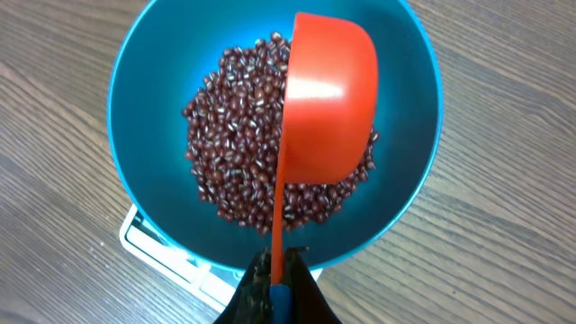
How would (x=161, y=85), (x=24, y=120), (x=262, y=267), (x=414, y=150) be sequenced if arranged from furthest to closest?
1. (x=24, y=120)
2. (x=161, y=85)
3. (x=414, y=150)
4. (x=262, y=267)

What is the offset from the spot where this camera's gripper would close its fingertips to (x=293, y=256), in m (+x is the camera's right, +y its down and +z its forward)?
(0.003, -0.006, -0.008)

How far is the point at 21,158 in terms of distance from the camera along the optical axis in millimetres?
263

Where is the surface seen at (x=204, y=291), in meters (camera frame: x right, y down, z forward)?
(-0.063, 0.101, 0.226)

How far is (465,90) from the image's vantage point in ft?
0.780

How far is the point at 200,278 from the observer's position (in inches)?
8.90

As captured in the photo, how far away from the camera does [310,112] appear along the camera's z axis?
0.273 ft

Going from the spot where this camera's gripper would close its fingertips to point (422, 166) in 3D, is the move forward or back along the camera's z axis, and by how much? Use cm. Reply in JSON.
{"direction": "forward", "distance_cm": 4.2}

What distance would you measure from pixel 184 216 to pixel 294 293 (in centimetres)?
11.2

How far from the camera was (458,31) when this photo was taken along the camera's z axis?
9.54 inches

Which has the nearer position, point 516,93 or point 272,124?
point 272,124

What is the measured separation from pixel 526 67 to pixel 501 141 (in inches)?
2.54

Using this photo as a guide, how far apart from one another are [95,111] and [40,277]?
0.501 ft

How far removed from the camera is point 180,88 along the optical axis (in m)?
0.195

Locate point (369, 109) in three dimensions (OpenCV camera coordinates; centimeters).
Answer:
(2.5, -1.5, 8.7)

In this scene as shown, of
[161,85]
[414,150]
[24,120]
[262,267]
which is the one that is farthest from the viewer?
[24,120]

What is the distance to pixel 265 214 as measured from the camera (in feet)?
0.587

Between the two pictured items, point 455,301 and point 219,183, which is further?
point 455,301

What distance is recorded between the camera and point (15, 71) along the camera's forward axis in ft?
0.889

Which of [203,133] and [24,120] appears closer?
[203,133]

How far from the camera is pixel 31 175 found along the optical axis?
0.855ft

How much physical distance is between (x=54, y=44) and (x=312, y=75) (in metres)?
0.304

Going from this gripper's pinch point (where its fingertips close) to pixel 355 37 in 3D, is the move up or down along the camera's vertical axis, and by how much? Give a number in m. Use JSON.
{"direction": "up", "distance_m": 0.072}

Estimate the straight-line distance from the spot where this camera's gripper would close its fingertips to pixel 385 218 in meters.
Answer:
0.067

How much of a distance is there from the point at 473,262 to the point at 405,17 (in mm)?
193

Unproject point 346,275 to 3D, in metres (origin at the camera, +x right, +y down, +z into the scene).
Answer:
(0.048, 0.092, 0.233)

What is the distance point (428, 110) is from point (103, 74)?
0.271 m
